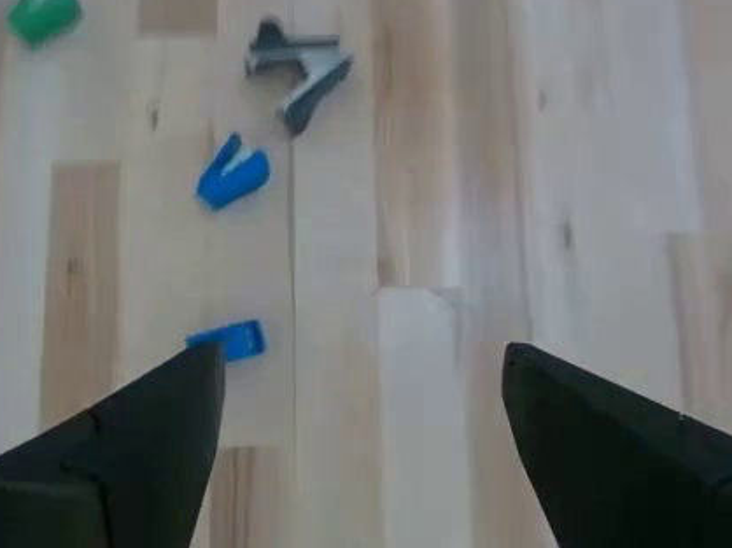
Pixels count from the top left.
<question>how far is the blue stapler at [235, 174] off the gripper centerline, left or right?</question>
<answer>left 0.051 m</answer>
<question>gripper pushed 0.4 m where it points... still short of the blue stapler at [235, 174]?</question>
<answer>no</answer>
